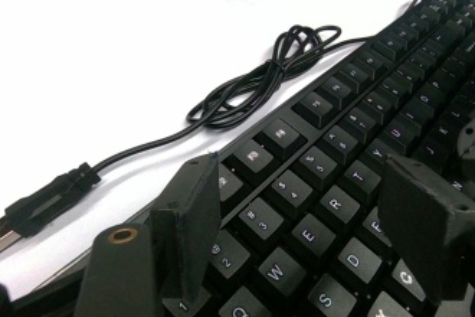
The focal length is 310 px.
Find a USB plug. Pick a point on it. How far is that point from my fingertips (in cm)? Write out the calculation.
Where the fingertips would meet: pixel (301, 174), depth ~ 11.2 cm
USB plug: pixel (36, 209), depth ~ 12.0 cm
Forward = object depth - fingertip depth = 12.0 - 11.2 = 0.8 cm
Right of the fingertips ~ -10.2 cm
Down from the fingertips ~ 1.4 cm
Straight-line distance = sqrt(forward**2 + right**2 + down**2) = sqrt(0.8**2 + (-10.2)**2 + 1.4**2) = 10.3 cm
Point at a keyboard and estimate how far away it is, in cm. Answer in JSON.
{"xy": [308, 271], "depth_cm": 11.2}
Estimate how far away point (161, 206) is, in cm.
7.1
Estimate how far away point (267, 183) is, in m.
0.132
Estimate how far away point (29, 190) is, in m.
0.133
